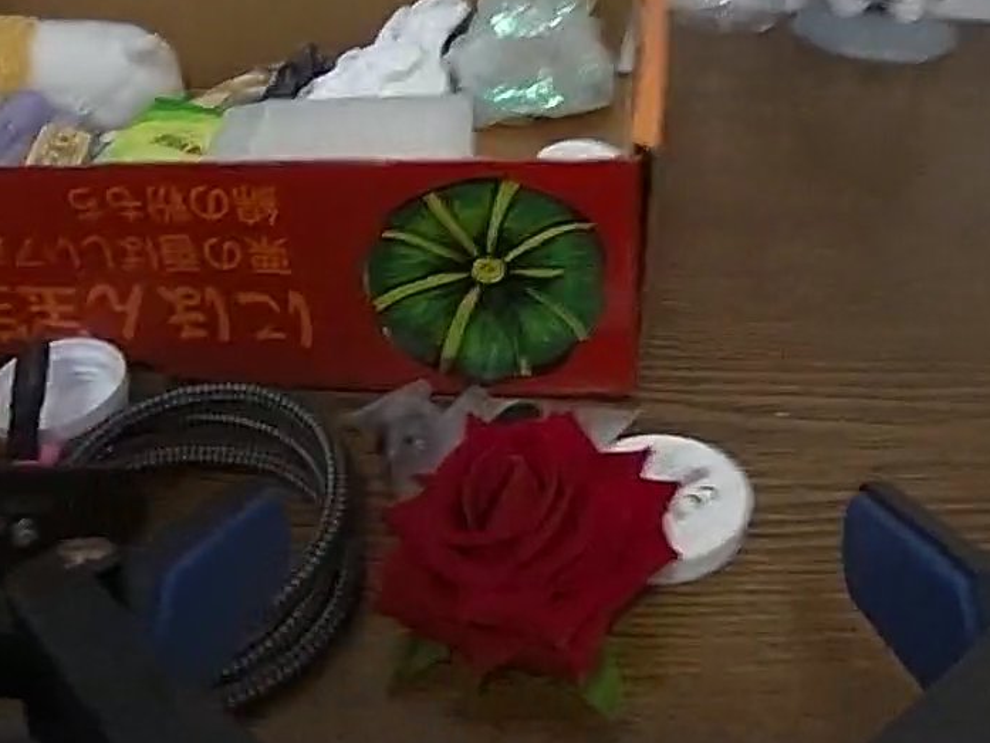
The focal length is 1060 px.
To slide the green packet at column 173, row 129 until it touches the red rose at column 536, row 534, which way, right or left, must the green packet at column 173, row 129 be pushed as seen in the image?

right

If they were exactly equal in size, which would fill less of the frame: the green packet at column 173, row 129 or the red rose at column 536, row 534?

the green packet

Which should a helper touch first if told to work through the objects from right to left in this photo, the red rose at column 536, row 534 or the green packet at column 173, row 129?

the red rose

